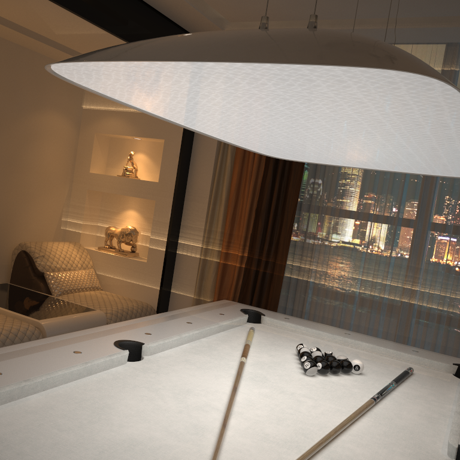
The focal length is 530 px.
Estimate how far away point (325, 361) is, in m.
2.12
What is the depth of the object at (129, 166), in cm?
471.6
